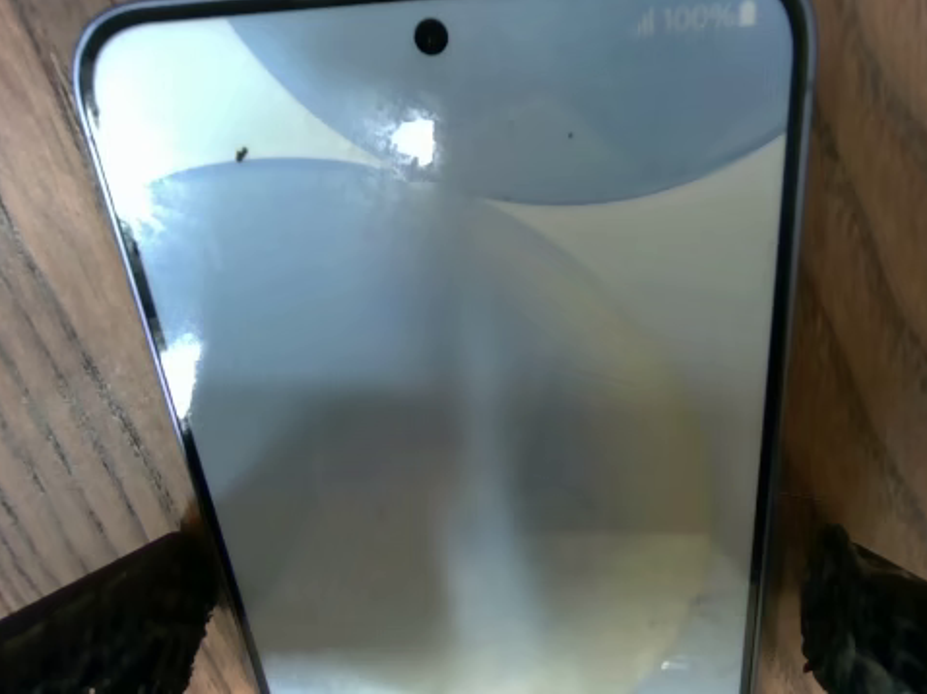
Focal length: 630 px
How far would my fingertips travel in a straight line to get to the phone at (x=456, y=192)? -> Looks like 6 centimetres.
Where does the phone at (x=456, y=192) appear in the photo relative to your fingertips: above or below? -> In the photo, the phone at (x=456, y=192) is above the fingertips.
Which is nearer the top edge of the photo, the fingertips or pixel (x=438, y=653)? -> The fingertips are nearer the top of the photo than pixel (x=438, y=653).
